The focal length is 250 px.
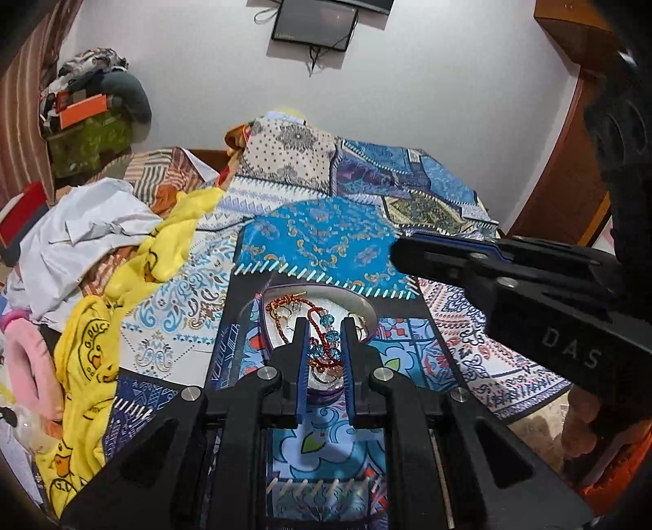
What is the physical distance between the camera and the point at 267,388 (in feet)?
0.239

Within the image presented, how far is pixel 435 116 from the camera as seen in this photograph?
128.5 cm

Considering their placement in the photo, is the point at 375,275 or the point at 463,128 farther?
the point at 463,128

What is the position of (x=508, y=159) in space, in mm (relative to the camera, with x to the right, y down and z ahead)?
(1446, -824, 1484)

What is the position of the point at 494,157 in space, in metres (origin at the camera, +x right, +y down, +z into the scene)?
(1.290, -0.806, 1.483)

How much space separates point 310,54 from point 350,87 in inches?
11.77

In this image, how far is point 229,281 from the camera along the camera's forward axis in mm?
248

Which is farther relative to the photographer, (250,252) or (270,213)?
(270,213)

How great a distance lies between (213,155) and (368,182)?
571mm

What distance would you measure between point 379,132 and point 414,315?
1.408 meters

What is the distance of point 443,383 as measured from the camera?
0.609 ft

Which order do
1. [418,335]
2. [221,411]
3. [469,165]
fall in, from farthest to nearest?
[469,165]
[418,335]
[221,411]

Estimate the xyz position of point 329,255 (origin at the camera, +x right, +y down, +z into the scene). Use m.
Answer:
(0.004, -0.009, 0.299)

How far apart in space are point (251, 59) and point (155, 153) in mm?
762

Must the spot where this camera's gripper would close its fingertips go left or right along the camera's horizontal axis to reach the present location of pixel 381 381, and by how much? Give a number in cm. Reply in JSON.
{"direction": "right", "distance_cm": 1.8}

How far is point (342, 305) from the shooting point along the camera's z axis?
22.5cm

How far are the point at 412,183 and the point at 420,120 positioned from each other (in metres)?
0.942

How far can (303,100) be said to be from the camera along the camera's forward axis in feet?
3.898

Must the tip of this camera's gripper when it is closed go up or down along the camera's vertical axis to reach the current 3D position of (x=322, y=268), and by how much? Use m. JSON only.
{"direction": "up", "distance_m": 0.029}

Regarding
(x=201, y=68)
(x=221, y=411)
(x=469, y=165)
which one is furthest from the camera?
(x=469, y=165)

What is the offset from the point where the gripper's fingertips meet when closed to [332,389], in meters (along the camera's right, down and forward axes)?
(0.004, 0.052, 0.025)

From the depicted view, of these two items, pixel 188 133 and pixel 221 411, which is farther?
pixel 188 133

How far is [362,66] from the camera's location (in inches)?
41.91

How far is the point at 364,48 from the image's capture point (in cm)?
98.4

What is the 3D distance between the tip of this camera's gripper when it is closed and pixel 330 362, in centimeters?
5.6

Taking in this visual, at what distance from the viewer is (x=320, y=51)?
3.222 feet

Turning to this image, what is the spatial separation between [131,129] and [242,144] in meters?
1.227
